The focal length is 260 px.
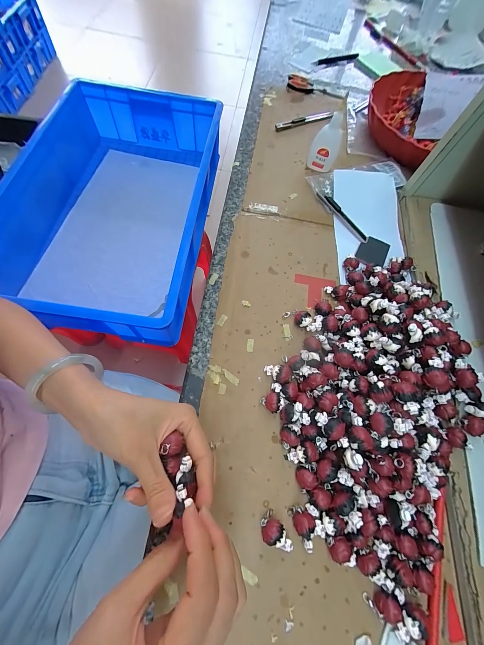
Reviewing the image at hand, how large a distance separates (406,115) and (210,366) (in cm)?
54.6

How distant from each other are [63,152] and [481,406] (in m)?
0.960

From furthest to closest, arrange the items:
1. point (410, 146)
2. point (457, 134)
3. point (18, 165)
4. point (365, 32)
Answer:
point (365, 32)
point (18, 165)
point (410, 146)
point (457, 134)

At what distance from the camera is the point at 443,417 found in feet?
0.884

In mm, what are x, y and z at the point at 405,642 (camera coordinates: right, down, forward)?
(135, 265, 220)

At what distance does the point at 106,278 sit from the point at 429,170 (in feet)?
2.170

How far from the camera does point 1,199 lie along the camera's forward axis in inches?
20.96

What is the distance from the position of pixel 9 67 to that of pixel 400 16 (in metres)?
2.360

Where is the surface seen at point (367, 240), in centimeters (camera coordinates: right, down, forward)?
(18.6, -12.2, 38.3)

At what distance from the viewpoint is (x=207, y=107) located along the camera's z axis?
27.39 inches

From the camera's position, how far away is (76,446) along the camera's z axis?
324mm

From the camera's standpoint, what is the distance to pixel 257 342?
0.313 metres

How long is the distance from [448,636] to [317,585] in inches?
4.71

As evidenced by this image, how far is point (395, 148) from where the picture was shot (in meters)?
0.442

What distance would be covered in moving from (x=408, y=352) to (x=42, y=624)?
0.480 m

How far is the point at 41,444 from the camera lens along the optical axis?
284mm

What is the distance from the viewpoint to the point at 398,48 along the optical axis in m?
0.667

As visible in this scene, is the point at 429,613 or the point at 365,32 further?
the point at 365,32

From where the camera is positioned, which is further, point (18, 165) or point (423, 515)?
point (18, 165)

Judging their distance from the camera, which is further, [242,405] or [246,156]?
[246,156]

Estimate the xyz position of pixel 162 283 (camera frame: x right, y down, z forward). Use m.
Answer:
(-0.189, -0.093, 0.610)

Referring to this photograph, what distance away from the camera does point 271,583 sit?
0.230m

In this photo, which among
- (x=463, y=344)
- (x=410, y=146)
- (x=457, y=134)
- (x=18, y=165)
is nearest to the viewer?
(x=463, y=344)
